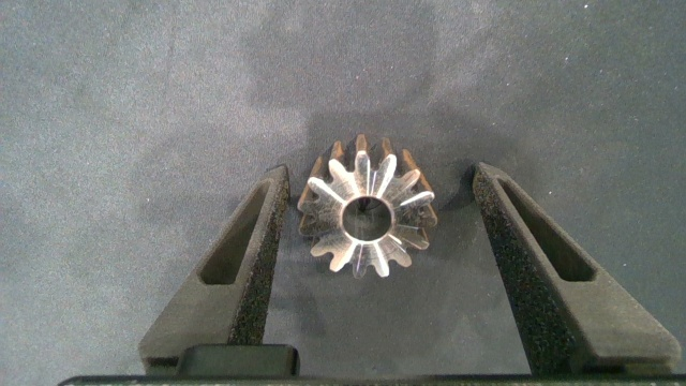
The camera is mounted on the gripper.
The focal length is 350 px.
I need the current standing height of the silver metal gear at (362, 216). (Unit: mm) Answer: Approx. 25 millimeters.
